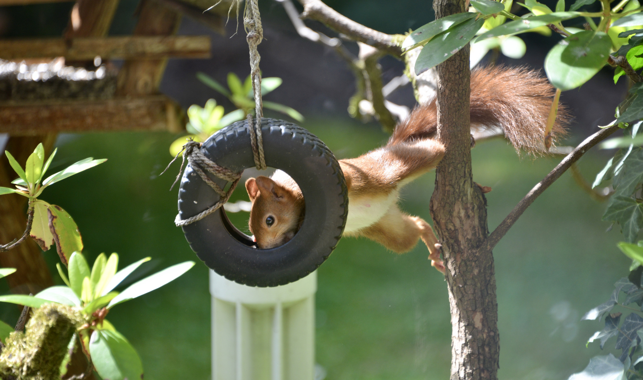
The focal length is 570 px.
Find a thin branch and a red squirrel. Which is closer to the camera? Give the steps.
Thin branch: pixel (544, 186), depth ≈ 60.3 cm
Red squirrel: pixel (407, 164), depth ≈ 68.3 cm
Depths: 60.3 < 68.3
Closer: thin branch
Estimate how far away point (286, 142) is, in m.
0.501
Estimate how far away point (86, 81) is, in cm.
95.8
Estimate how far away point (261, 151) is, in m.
0.499
